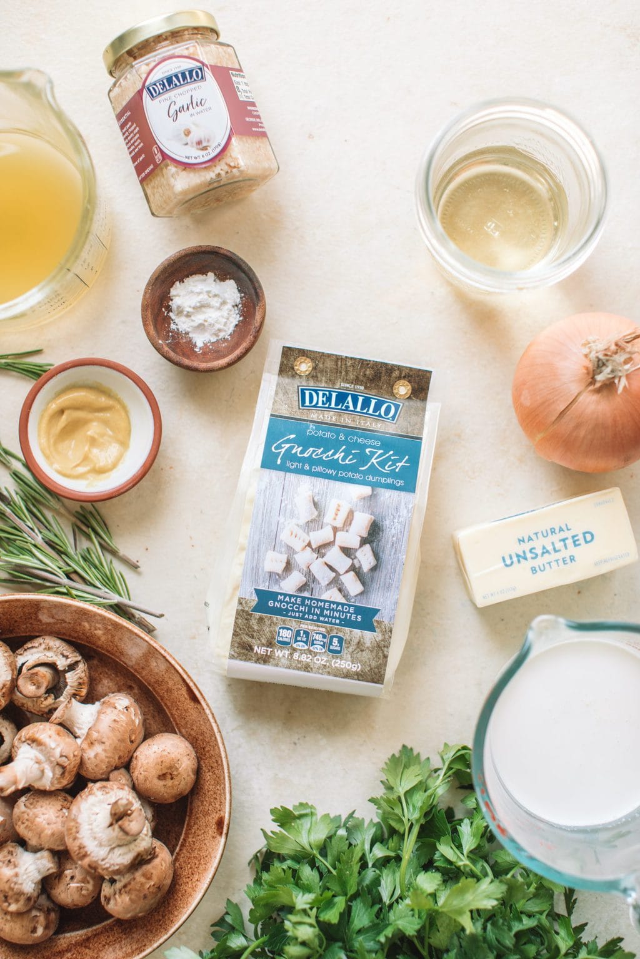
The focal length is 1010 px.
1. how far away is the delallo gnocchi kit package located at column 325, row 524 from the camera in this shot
49.1 centimeters
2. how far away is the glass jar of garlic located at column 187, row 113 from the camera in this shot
45.9 centimeters
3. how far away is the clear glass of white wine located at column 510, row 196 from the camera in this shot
49.9 centimeters
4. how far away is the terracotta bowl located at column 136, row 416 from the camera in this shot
49.9 centimeters
